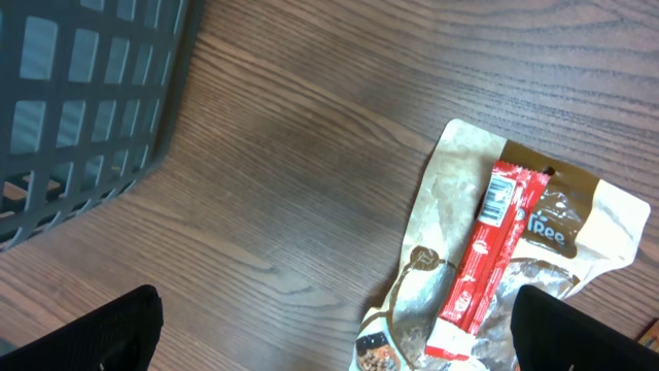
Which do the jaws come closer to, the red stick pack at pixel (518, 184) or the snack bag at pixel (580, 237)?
The red stick pack
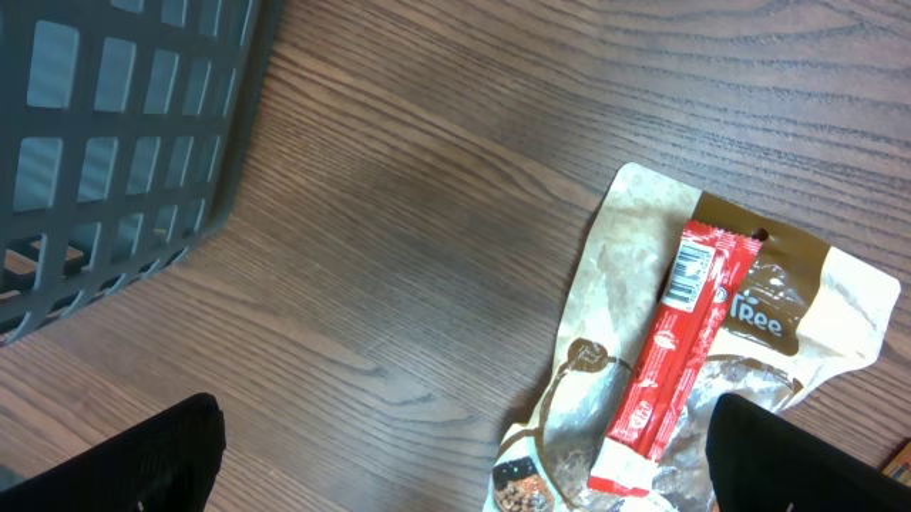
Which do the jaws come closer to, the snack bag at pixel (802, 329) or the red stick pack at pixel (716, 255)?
The red stick pack
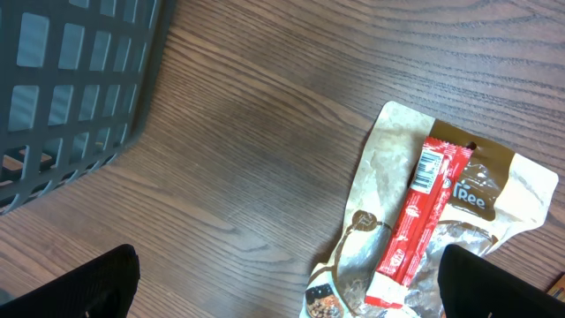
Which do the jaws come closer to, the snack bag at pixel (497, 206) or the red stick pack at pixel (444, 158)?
The red stick pack
